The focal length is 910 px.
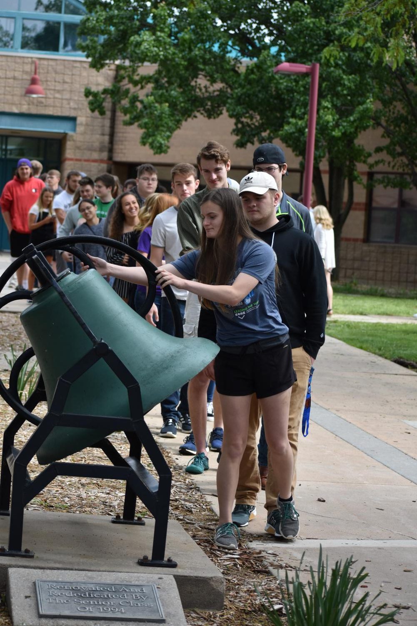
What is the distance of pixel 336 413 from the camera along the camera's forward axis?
7.87 metres

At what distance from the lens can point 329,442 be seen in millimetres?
6734

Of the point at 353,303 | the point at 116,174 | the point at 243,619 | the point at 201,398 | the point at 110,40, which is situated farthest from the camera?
the point at 116,174

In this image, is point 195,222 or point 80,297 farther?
point 195,222

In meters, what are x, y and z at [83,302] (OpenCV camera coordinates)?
(-0.50, -0.04, 3.62)

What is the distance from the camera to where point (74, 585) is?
11.0ft

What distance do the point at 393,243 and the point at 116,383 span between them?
25.1 metres

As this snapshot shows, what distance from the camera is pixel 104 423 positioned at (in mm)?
3516

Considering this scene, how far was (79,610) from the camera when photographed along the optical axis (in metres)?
3.19

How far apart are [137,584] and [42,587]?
363 mm

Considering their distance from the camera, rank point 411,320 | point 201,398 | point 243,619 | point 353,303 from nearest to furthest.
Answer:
point 243,619
point 201,398
point 411,320
point 353,303

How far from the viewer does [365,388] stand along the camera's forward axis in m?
9.30

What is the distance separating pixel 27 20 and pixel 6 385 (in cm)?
2282

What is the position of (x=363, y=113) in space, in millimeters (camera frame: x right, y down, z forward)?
(3854, -4976, 22578)

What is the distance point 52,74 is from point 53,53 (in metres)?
0.73

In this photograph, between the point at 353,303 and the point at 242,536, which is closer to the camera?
the point at 242,536

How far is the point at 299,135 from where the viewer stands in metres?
22.1

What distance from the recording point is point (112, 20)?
77.1ft

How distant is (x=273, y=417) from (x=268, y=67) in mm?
19209

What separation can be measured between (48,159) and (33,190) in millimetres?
15094

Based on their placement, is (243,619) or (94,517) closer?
(243,619)

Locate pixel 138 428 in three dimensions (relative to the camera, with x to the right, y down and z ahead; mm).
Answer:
(-273, 448, 3525)

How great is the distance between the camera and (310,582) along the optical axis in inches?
147
